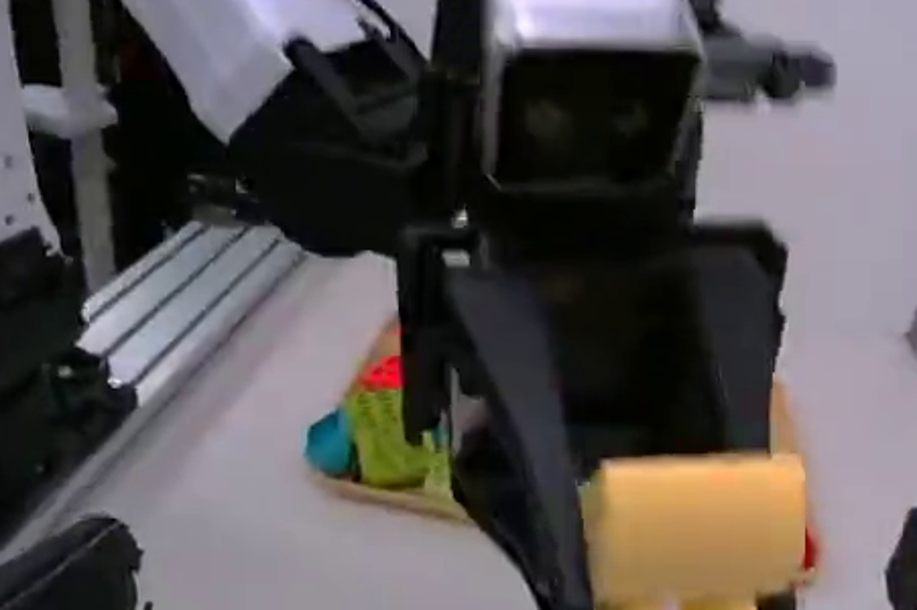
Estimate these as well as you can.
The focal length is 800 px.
Q1. left/right distance from the fingertips to the pale yellow block seen at (696,527)
A rough figure will do.
A1. Right 0.03m.

Q2. how far till the fingertips are even with the pale yellow block seen at (696,527)
A rough figure will do.
A2. 0.02m.

